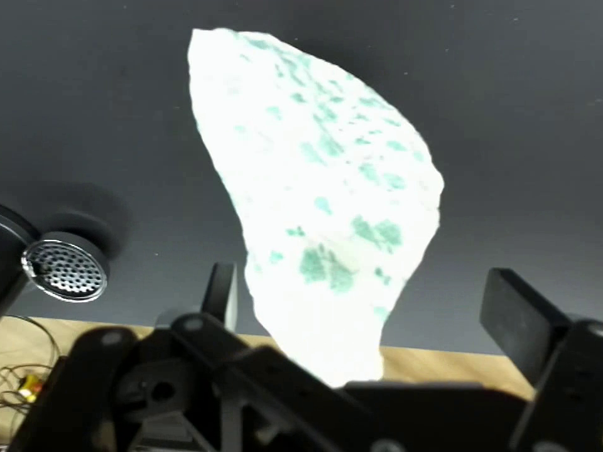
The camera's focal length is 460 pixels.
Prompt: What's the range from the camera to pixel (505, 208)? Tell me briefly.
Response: In camera coordinates, pixel (505, 208) has a depth of 46.9 cm.

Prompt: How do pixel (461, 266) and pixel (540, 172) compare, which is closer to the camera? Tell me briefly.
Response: Depth-wise, of pixel (461, 266) and pixel (540, 172), the nearer is pixel (540, 172).

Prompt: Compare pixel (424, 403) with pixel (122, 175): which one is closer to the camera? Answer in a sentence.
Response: In this photo, of pixel (424, 403) and pixel (122, 175), the one closer to the camera is pixel (424, 403).

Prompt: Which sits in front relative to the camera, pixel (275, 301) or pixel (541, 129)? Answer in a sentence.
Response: Of pixel (275, 301) and pixel (541, 129), the one in front from the camera's view is pixel (275, 301).

